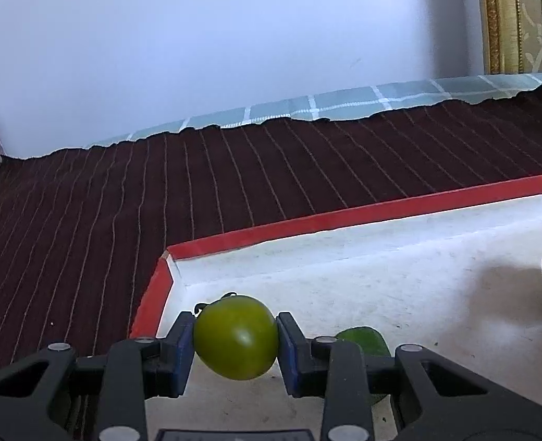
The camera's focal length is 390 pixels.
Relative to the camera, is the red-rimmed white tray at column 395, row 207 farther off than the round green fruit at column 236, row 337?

Yes.

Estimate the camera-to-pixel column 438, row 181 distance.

12.1in.

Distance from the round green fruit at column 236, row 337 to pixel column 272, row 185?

9.1in.

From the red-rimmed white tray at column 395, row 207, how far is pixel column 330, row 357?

6.3in.

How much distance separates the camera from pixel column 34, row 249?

13.5in.

